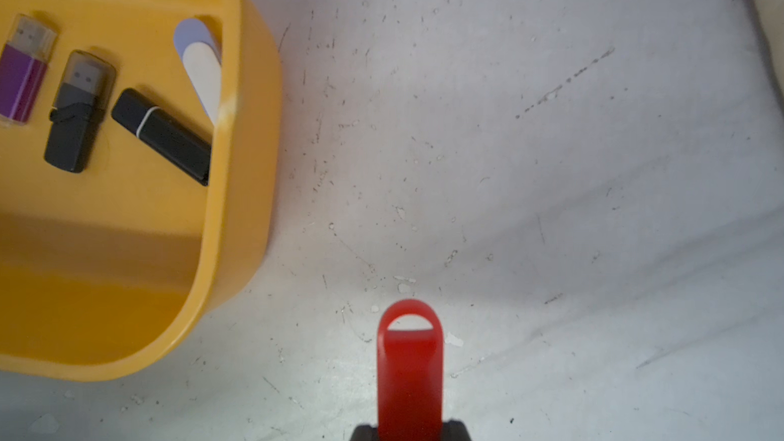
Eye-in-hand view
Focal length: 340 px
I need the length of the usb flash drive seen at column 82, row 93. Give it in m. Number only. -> 0.055
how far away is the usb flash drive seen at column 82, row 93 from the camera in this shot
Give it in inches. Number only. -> 6.5
